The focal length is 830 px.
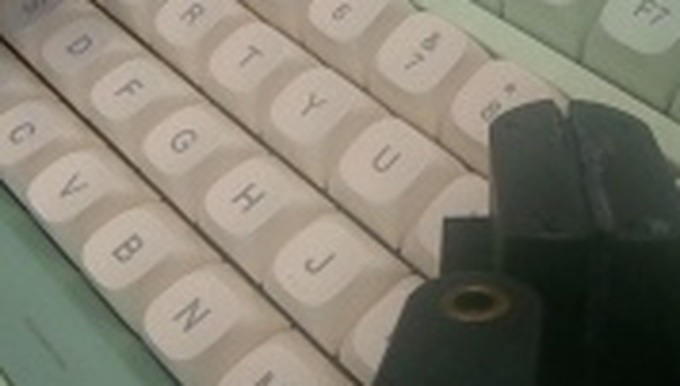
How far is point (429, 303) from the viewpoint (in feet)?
0.243

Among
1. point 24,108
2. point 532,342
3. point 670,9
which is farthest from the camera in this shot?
point 24,108

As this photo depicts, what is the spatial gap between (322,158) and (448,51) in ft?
0.091

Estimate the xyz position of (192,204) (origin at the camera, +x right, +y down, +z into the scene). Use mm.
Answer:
(-24, 2, 146)

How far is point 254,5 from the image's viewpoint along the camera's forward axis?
16.8 centimetres

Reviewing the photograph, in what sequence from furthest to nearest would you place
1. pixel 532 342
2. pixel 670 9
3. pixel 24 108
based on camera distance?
pixel 24 108 → pixel 670 9 → pixel 532 342

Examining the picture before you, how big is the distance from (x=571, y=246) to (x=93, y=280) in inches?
3.70

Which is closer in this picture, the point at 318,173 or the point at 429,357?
the point at 429,357

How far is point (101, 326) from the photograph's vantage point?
14.1 cm

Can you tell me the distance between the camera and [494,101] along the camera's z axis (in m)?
0.131

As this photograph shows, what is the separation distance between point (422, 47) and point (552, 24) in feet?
0.074

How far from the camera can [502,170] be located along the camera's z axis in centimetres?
8.6

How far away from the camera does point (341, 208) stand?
141 millimetres

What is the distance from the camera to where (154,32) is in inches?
6.80

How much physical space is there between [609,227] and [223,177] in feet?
0.275

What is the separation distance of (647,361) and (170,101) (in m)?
0.108

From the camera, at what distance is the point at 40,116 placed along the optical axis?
6.57 inches

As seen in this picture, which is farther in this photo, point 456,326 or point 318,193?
point 318,193

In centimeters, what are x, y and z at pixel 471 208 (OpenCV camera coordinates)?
(2.0, 0.2, 12.5)

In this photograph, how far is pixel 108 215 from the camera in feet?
0.489

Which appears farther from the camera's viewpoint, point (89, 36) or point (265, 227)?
point (89, 36)

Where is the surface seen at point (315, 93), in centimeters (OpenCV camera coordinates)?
(-0.4, -1.7, 14.7)
